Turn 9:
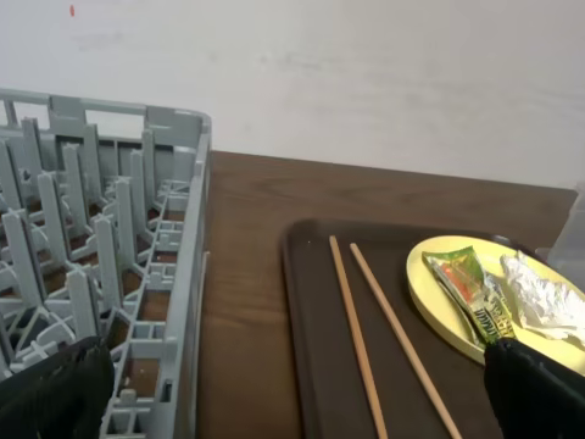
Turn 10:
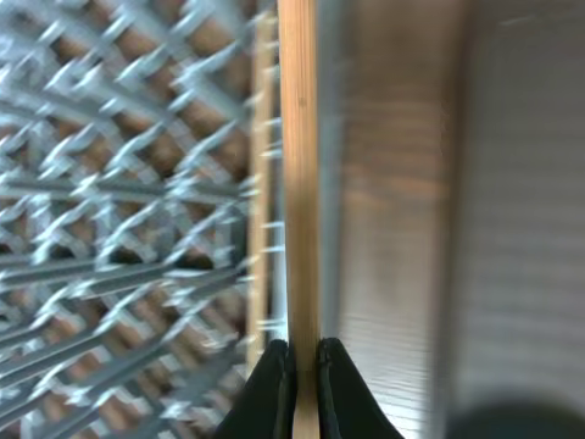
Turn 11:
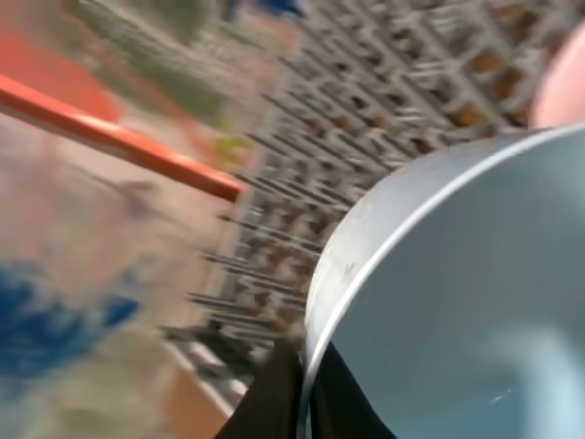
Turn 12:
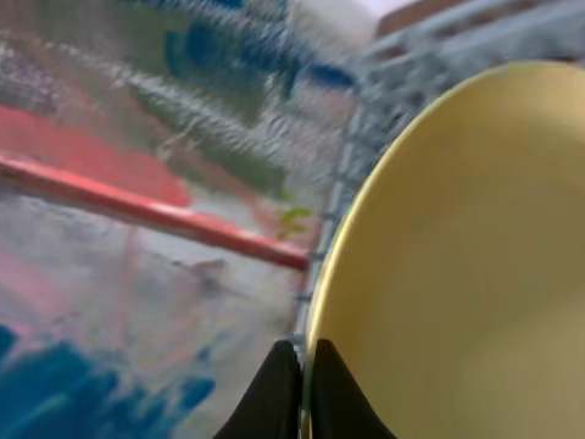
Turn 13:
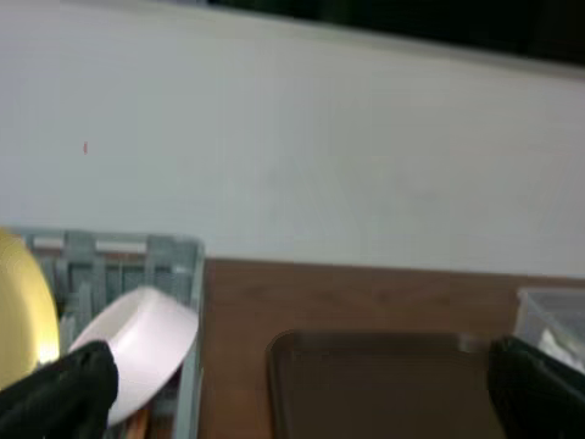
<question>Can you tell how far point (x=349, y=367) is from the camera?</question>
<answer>46.0 cm</answer>
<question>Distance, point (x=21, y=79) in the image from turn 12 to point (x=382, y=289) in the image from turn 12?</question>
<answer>48.0 cm</answer>
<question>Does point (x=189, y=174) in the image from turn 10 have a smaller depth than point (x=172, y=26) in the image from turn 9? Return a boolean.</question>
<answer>True</answer>
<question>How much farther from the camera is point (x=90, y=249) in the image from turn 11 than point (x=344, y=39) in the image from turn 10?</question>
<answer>26.6 cm</answer>
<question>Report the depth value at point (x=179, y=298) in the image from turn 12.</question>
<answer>54.4 cm</answer>
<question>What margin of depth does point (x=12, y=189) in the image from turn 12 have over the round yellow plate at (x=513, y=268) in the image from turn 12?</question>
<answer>31.7 cm</answer>
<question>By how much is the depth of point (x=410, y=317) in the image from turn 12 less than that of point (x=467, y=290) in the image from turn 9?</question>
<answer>27.6 cm</answer>
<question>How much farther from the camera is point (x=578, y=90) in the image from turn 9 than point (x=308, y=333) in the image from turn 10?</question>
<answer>51.6 cm</answer>
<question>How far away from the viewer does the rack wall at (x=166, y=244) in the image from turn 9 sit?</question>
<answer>36.8 cm</answer>
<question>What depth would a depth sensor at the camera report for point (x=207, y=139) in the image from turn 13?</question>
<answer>59.1 cm</answer>
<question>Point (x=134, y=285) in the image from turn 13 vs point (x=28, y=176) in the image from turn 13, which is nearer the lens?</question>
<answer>Point (x=134, y=285) in the image from turn 13</answer>
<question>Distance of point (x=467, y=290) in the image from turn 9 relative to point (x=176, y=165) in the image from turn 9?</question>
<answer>33.7 cm</answer>
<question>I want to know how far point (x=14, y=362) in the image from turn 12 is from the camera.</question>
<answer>44.9 cm</answer>
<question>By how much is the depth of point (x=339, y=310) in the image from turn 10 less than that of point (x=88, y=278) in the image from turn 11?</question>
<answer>27.3 cm</answer>
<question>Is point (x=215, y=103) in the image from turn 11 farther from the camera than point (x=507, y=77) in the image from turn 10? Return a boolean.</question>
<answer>True</answer>
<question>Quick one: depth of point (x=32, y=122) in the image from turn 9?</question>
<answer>40.5 cm</answer>
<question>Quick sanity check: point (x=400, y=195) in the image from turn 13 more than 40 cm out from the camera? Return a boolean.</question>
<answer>True</answer>
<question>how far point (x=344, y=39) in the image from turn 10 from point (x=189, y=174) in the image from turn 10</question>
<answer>13.9 cm</answer>
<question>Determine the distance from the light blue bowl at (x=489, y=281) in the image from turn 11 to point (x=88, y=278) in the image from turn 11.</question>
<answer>53.5 cm</answer>
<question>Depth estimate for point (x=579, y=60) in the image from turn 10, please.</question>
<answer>23.2 cm</answer>
